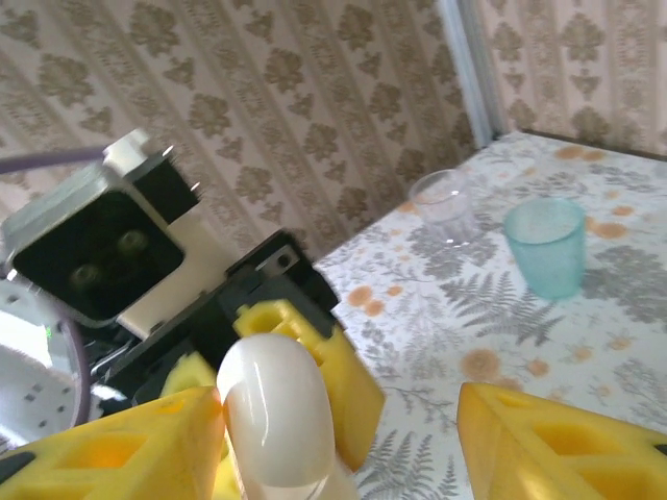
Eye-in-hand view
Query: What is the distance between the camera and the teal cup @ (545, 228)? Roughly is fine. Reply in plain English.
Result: From the lens, the teal cup @ (545, 228) is about 44 centimetres away.
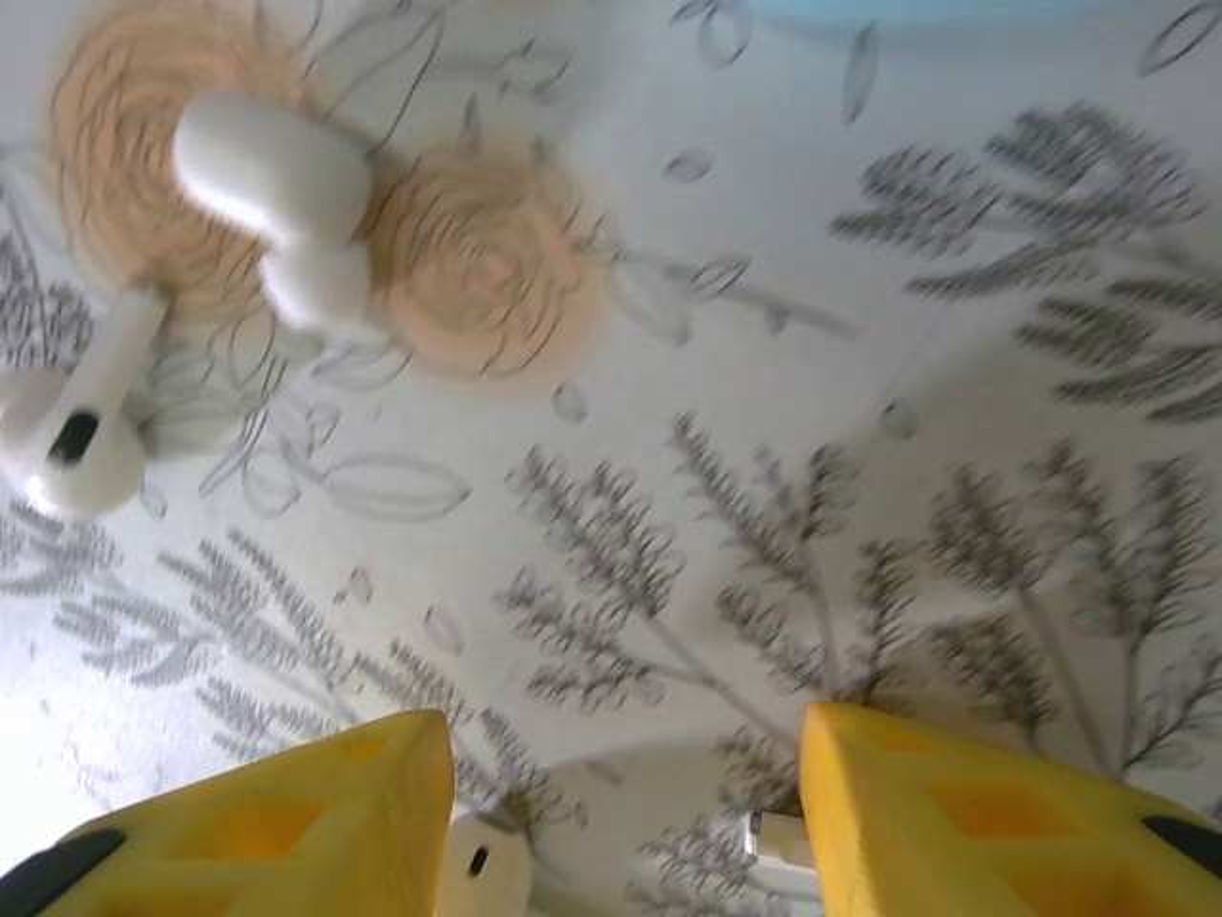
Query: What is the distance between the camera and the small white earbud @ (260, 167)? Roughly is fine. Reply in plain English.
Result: From the lens, the small white earbud @ (260, 167) is about 8 centimetres away.
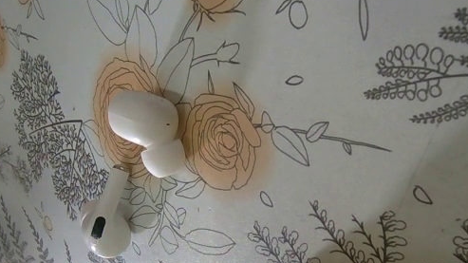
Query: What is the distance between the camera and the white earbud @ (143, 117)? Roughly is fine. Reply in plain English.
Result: From the lens, the white earbud @ (143, 117) is about 10 centimetres away.
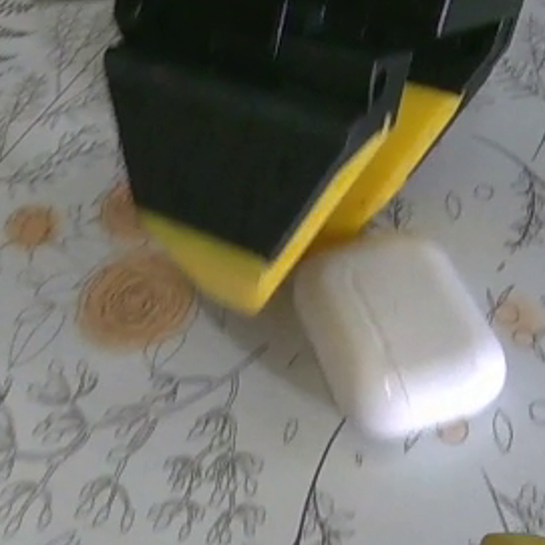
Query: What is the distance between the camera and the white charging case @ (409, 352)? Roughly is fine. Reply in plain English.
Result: From the lens, the white charging case @ (409, 352) is about 19 centimetres away.
